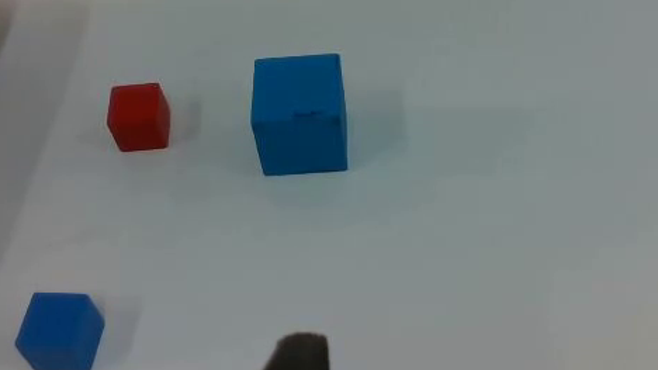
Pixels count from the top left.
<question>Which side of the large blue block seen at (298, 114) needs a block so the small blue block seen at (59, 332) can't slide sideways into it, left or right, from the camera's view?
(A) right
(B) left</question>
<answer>B</answer>
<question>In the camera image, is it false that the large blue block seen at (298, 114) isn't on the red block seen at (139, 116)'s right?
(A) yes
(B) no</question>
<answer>A</answer>
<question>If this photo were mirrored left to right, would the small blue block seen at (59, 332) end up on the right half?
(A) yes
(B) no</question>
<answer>A</answer>
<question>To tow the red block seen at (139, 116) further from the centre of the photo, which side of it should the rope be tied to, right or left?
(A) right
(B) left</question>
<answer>B</answer>
